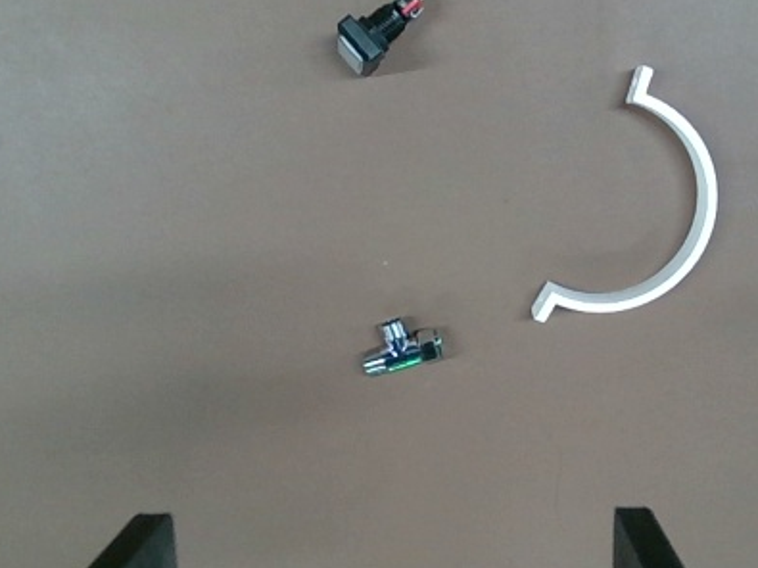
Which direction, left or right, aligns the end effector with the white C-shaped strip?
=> right
